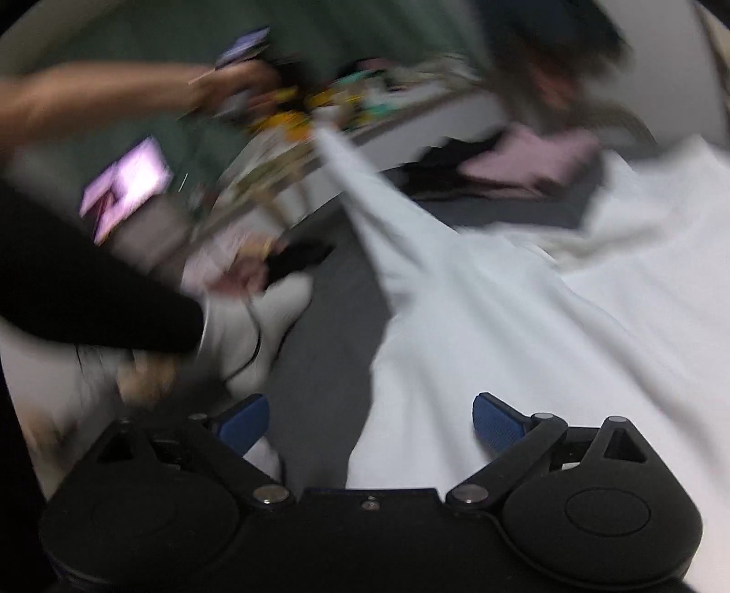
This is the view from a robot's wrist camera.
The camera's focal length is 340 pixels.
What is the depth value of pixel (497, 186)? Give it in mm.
The camera is 423 millimetres from pixel (497, 186).
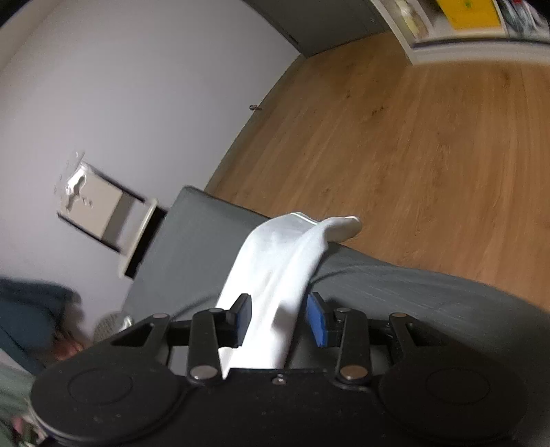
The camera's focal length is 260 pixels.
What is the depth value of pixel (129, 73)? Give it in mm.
The camera is 1133 millimetres from pixel (129, 73).
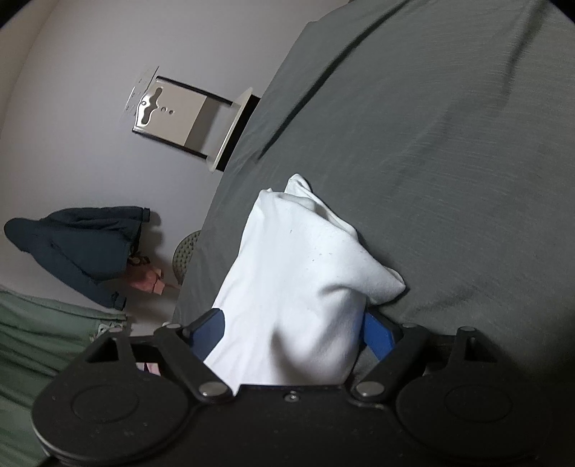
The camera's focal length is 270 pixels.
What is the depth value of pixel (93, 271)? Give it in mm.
The camera is 1045 millimetres from pixel (93, 271).
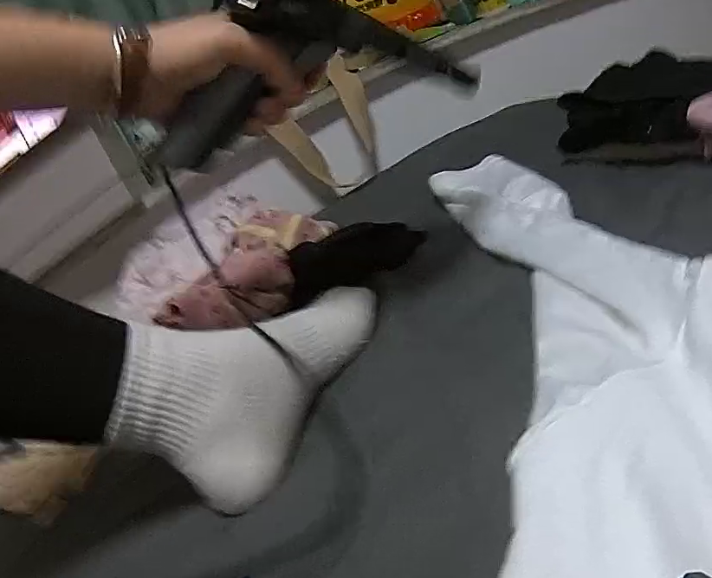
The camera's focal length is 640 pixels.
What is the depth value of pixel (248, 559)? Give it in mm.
The camera is 317 millimetres from pixel (248, 559).
